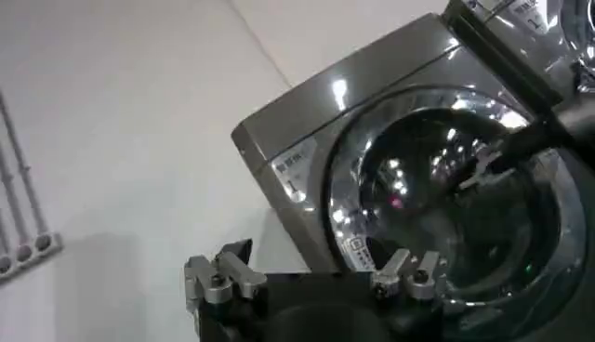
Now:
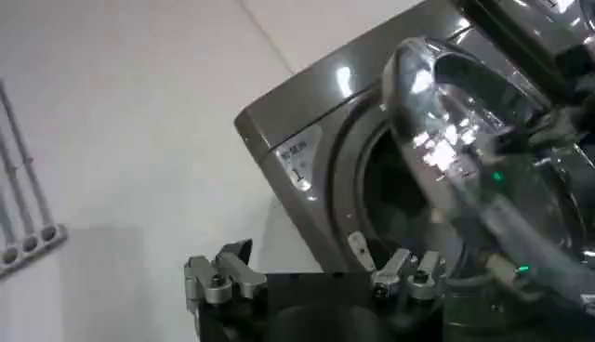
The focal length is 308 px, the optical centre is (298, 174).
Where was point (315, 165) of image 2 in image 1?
[310, 177]
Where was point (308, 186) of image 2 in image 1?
[303, 197]
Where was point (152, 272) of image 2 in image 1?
[146, 282]
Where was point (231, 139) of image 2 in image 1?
[228, 150]
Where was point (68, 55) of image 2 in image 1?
[68, 65]
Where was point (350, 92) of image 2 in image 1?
[345, 106]
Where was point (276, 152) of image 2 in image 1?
[272, 165]
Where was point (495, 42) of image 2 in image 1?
[484, 60]
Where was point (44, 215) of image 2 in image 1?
[39, 223]
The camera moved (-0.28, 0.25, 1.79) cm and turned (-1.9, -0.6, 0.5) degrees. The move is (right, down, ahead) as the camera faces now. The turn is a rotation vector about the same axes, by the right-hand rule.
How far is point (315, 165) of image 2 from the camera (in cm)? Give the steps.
In image 1: (310, 177)
Lens distortion: small
Corrected for the turn = (310, 177) rotated by (1.9, 0.6, -0.5) degrees = (313, 167)
Disparity in x = 313 - 315 = -2 px, too small to triangulate
Depth by eye ≈ 68.9 cm
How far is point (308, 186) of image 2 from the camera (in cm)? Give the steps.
In image 1: (303, 197)
Lens distortion: small
Corrected for the turn = (303, 197) rotated by (1.9, 0.6, -0.5) degrees = (306, 187)
Disparity in x = 306 - 308 = -2 px, too small to triangulate
Depth by eye ≈ 68.2 cm
